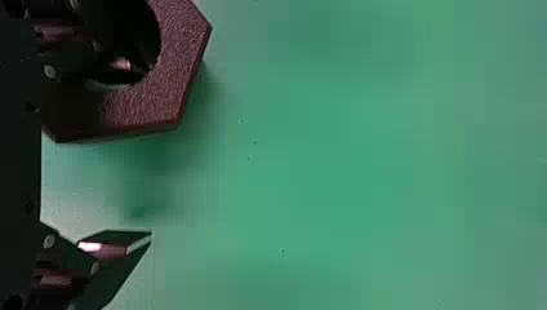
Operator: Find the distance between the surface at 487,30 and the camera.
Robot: 10.9 inches
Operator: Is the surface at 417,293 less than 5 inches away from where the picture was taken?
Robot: No
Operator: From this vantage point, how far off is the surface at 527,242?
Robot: 11.9 inches
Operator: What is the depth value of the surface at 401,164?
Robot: 9.6 inches
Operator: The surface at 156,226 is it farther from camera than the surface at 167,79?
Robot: Yes
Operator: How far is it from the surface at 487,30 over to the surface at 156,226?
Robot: 13.8 inches
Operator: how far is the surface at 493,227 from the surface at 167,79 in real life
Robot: 13.2 inches
